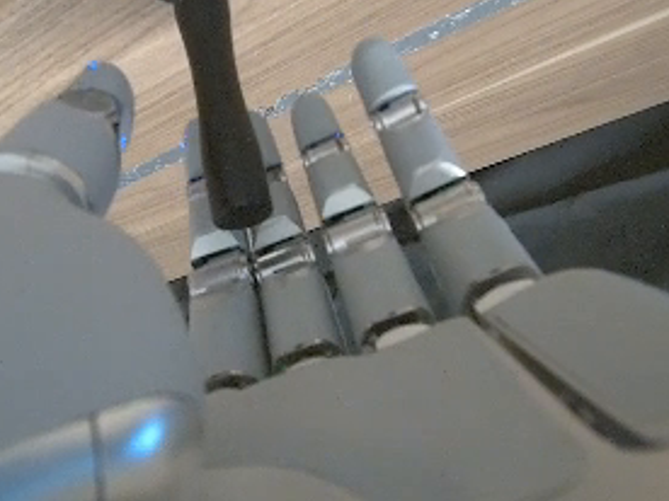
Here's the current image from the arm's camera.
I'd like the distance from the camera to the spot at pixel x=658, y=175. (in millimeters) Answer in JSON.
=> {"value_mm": 538}
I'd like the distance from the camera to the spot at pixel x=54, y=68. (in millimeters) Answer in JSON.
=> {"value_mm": 244}
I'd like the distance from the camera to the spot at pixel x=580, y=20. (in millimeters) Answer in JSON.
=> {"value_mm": 361}
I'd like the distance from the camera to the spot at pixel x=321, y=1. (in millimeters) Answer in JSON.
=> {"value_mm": 265}
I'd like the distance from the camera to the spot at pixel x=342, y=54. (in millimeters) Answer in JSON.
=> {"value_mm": 312}
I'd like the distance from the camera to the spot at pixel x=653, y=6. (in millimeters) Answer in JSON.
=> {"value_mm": 372}
